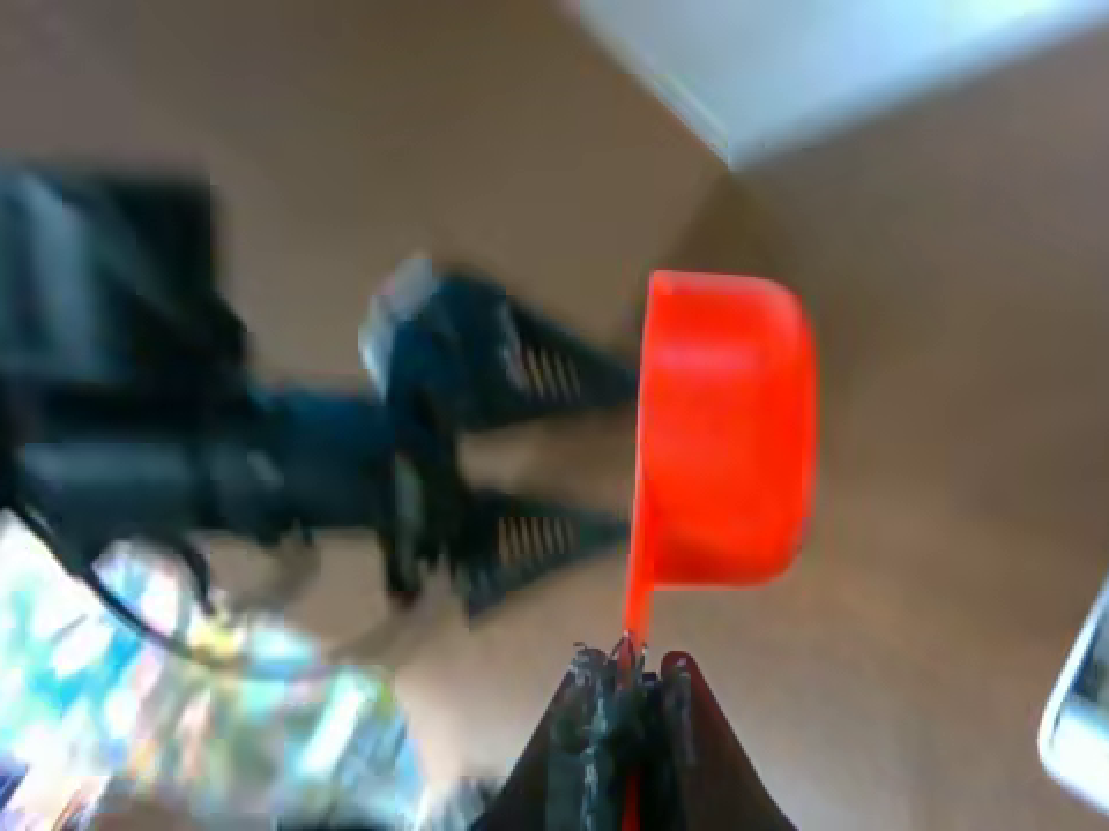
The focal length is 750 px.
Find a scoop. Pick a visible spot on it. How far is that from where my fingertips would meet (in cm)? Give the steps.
Where the fingertips would meet: at (645, 688), depth ≈ 9.5 cm
Scoop: at (728, 377), depth ≈ 11.0 cm
Ahead = object depth - fingertip depth = 11.0 - 9.5 = 1.5 cm
Right of the fingertips ≈ 1.2 cm
Down from the fingertips ≈ -4.0 cm
Total distance = √(ahead² + right² + down²) = √(1.5² + 1.2² + (-4.0)²) = 4.4 cm
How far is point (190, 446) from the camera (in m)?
0.242
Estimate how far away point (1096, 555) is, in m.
0.323
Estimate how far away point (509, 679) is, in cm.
66.3
